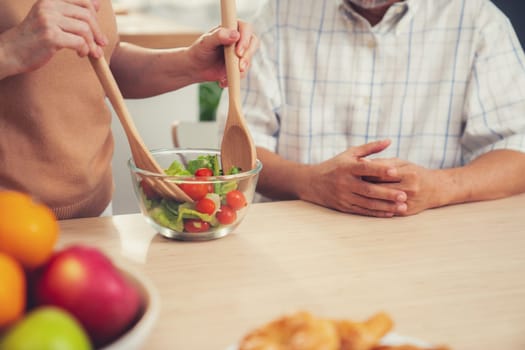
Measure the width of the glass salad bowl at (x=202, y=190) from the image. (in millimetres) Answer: 180 millimetres
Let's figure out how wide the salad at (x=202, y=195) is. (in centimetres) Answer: 14.5 centimetres
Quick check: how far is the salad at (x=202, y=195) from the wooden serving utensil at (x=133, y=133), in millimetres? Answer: 140 millimetres
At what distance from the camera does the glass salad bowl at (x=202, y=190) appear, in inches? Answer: 60.0 inches
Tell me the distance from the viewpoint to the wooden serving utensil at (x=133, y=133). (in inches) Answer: 60.3 inches
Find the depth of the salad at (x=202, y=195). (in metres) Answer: 1.526 metres
